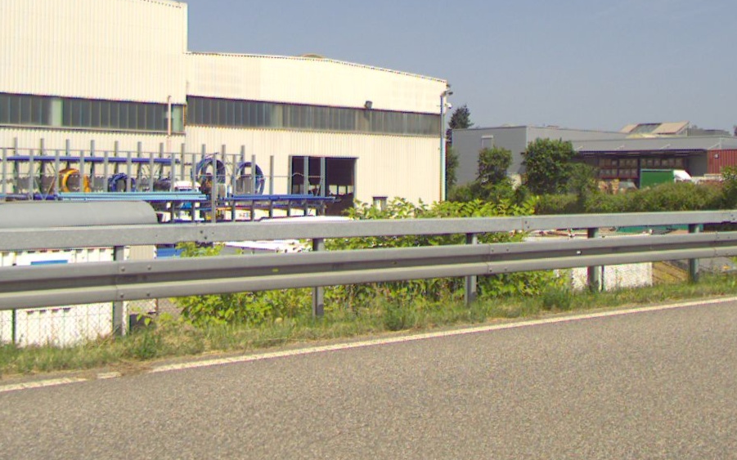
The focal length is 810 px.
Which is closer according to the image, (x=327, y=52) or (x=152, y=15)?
(x=152, y=15)

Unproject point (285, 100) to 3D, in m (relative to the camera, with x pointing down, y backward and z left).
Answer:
(-7.16, -45.82, 4.82)

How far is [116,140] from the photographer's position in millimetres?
38836

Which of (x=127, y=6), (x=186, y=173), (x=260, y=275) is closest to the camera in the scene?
(x=260, y=275)

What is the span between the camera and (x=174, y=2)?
40459mm

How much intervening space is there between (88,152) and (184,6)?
9.66 metres

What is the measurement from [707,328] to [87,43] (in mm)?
35342

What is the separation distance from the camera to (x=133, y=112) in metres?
39.5

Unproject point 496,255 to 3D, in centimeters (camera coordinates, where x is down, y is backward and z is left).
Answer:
(24, -872, -130)

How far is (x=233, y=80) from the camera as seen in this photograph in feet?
142

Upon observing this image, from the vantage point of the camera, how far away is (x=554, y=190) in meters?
53.7

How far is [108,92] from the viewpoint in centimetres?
3848

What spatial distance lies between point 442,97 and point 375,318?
48.0m

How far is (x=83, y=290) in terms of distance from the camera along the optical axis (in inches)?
233

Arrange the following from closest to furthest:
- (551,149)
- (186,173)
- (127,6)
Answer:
(186,173), (127,6), (551,149)

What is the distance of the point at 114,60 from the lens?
38.4 metres

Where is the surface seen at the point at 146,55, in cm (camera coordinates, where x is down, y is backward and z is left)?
(-857, -3955, 1138)

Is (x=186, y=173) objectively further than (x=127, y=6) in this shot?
No

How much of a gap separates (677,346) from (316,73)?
1639 inches

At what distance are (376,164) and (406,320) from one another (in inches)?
1719

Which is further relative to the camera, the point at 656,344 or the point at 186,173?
the point at 186,173

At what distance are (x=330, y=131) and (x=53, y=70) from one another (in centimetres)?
1724

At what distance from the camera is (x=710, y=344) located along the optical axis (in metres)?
6.98
